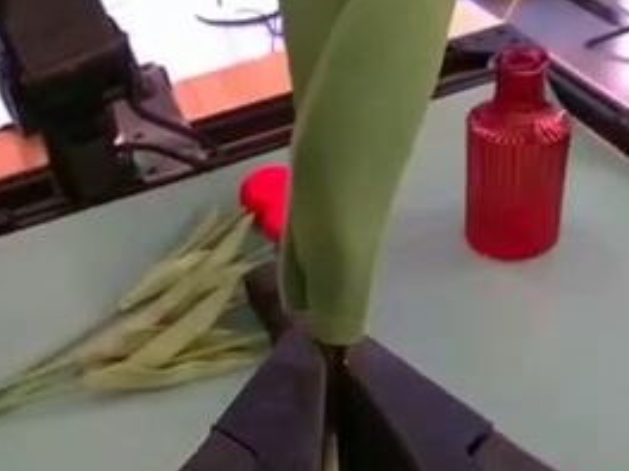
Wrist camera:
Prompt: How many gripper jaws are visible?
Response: Two

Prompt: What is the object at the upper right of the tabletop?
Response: A red ribbed vase

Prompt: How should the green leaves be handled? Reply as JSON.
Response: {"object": "green leaves", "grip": "light", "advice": "Hold gently and avoid bending or crushing them."}

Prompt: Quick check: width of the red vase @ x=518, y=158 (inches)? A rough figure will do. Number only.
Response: 2

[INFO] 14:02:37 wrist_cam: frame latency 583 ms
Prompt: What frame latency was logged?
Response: 583 ms

